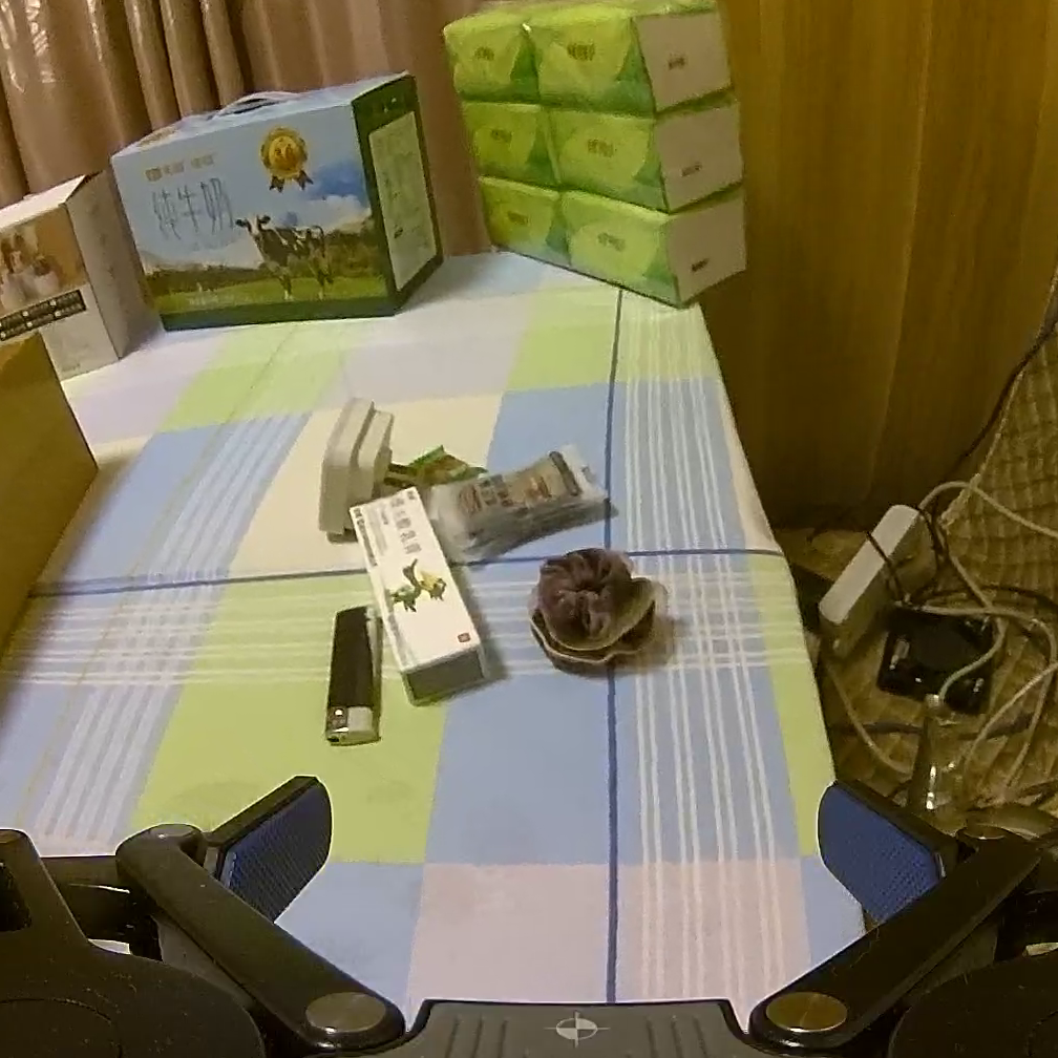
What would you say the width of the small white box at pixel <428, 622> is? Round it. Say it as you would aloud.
Four centimetres.
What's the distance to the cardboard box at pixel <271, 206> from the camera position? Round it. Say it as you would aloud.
Fifty-eight centimetres.
